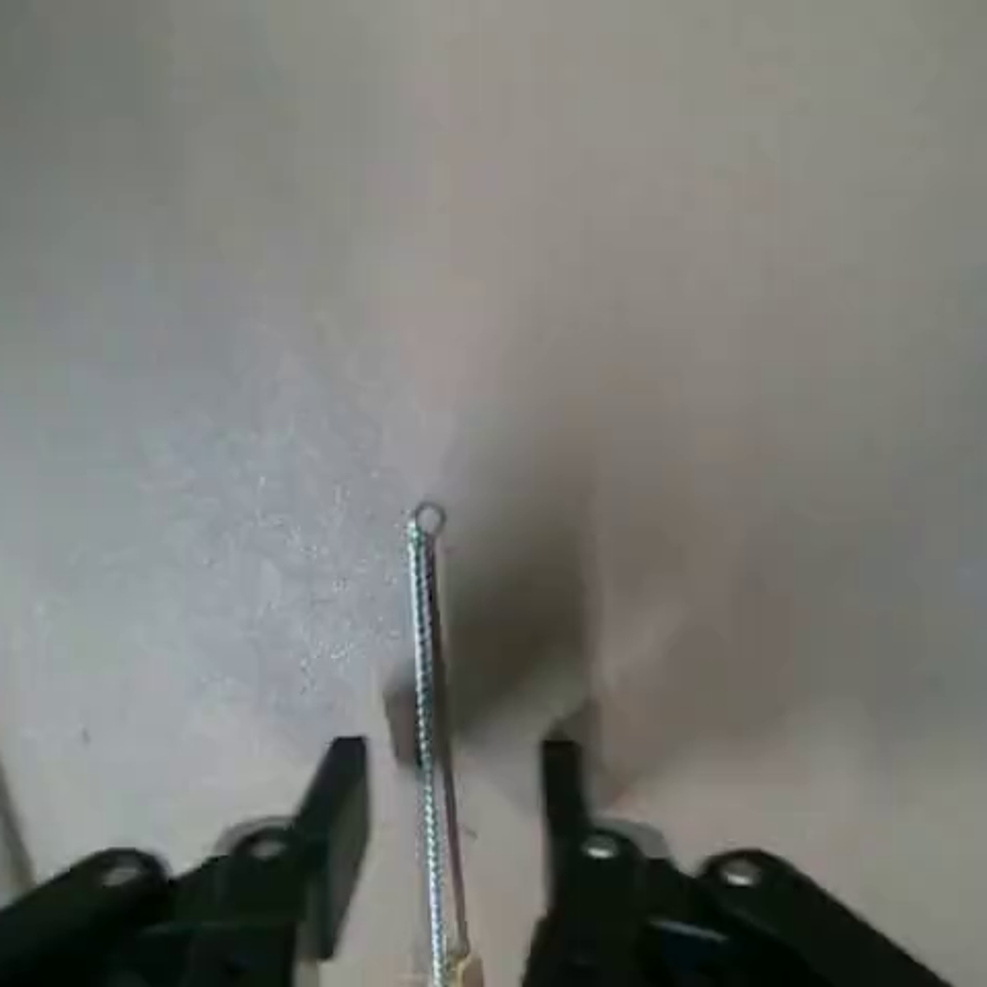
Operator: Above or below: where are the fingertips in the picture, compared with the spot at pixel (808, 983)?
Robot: above
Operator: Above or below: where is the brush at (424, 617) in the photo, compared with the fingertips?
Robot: above
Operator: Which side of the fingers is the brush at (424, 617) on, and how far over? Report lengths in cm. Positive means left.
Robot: +0.6
